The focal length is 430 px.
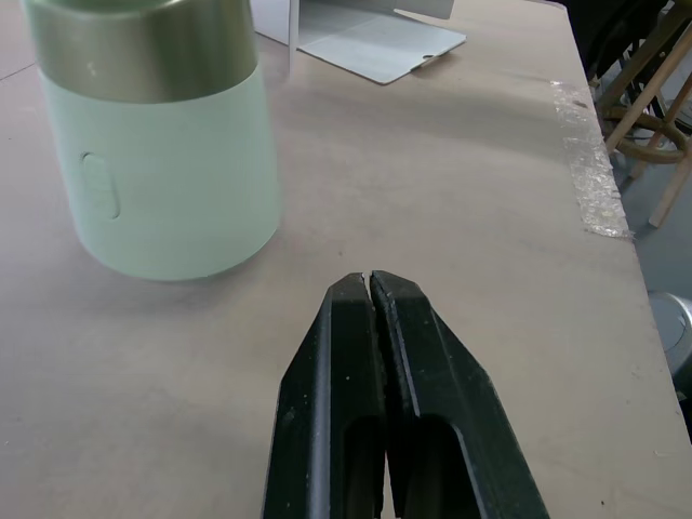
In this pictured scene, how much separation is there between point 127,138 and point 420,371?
0.121 meters

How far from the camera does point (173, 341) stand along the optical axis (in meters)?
0.155

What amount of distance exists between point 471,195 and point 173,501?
0.201 m

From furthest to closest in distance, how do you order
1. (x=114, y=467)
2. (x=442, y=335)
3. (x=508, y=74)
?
(x=508, y=74)
(x=114, y=467)
(x=442, y=335)

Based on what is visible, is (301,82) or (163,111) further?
(301,82)

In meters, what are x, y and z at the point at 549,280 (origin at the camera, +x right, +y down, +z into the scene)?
(0.097, 0.010, 0.199)

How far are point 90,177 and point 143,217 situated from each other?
0.021 meters

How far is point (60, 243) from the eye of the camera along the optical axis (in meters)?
0.182

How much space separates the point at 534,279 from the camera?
0.198 meters

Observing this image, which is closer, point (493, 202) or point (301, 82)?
point (493, 202)

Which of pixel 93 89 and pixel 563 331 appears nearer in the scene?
pixel 93 89

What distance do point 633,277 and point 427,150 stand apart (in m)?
0.134

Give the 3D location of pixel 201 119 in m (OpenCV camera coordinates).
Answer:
(-0.046, -0.046, 0.138)

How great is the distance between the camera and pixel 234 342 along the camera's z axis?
0.158 m

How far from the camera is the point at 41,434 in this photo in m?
0.128

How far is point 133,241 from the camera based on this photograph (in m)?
0.161

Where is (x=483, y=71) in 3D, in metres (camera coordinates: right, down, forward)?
(0.123, -0.165, 0.370)

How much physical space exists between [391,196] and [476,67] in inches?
8.59

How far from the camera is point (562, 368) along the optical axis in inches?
6.47

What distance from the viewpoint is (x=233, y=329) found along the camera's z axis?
0.162 metres

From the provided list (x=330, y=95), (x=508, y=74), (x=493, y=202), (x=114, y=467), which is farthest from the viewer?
(x=508, y=74)

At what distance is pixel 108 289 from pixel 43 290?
0.078 feet

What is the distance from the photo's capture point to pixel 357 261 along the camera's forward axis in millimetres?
194
